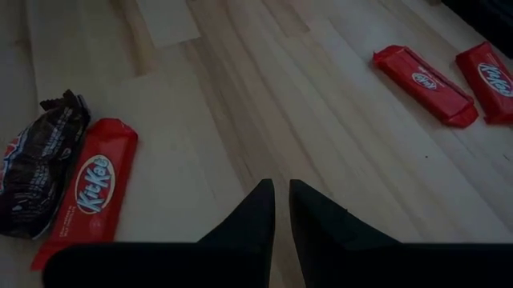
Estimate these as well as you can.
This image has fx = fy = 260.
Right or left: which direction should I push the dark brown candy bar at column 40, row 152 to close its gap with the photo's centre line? right
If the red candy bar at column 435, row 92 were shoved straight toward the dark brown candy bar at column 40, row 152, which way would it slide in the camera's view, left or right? left
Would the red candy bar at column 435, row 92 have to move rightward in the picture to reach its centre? no
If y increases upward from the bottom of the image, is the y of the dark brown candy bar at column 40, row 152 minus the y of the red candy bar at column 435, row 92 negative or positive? negative
